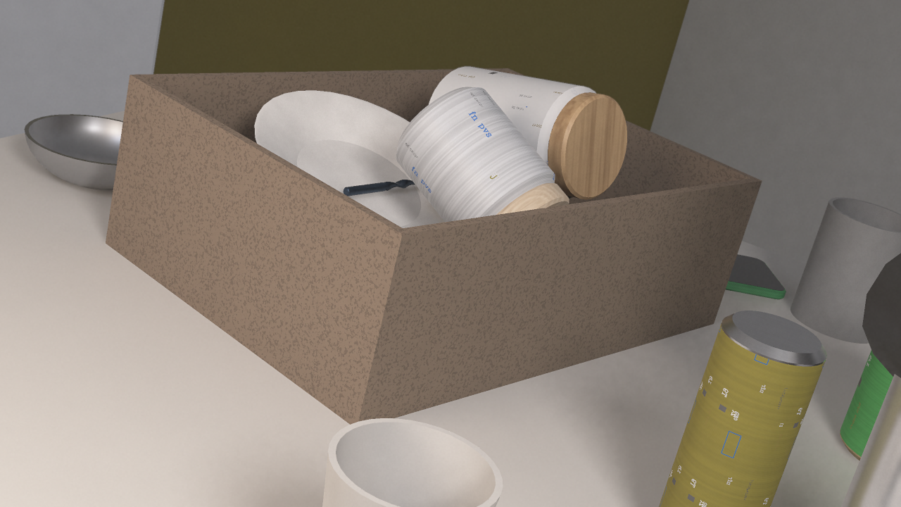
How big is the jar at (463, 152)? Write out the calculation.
Actual size: about 8.5 cm
Opposite edges: (426, 106), (511, 212)
Size in pixels = sqrt((511 - 426)^2 + (212 - 106)^2) = 136 px
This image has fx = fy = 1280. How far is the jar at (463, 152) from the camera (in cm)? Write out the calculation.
Depth = focal length * actual size / size in pixels = 1280 * 8.5 / 136 = 80.0 cm
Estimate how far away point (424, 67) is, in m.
3.678
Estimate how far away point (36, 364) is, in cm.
70.3
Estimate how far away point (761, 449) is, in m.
0.626
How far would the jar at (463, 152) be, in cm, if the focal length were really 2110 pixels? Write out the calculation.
Depth = focal length * actual size / size in pixels = 2110 * 8.5 / 136 = 131.9 cm
